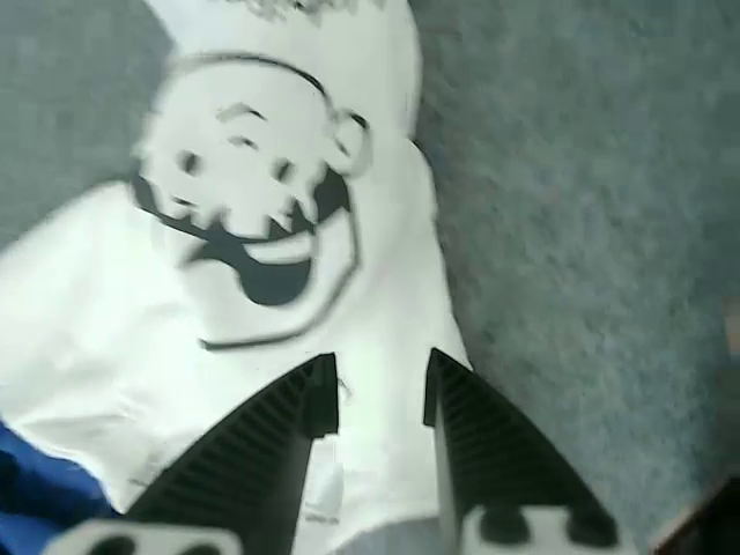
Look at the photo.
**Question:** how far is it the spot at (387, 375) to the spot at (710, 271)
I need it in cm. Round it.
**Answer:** Approx. 16 centimeters

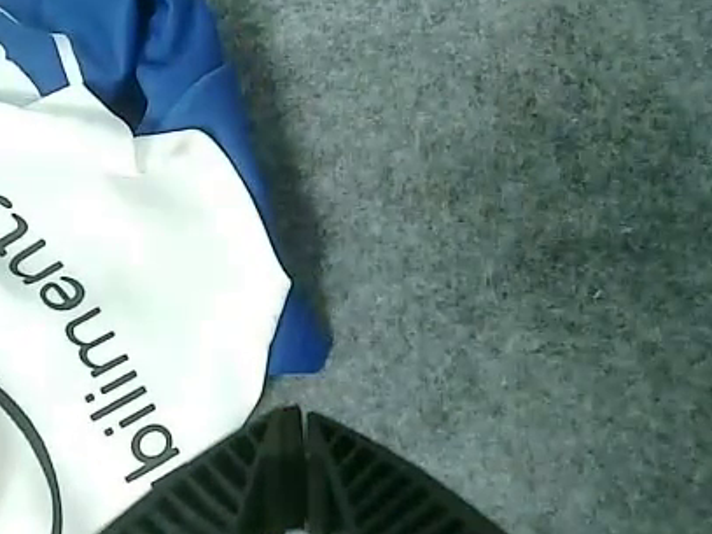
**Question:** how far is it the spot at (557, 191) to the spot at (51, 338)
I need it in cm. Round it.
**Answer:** Approx. 17 centimeters

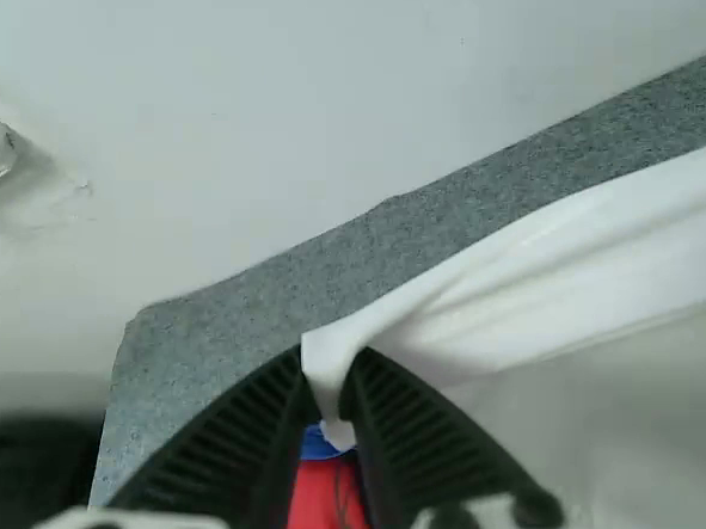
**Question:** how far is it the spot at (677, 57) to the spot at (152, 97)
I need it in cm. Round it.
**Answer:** Approx. 47 centimeters

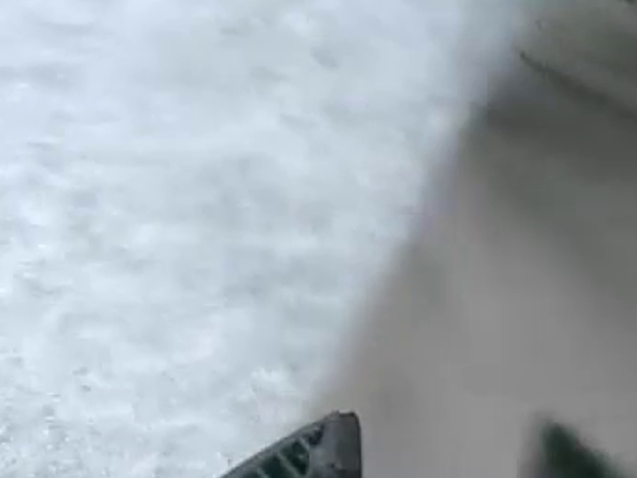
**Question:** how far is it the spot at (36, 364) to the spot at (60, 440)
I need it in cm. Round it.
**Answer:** Approx. 2 centimeters

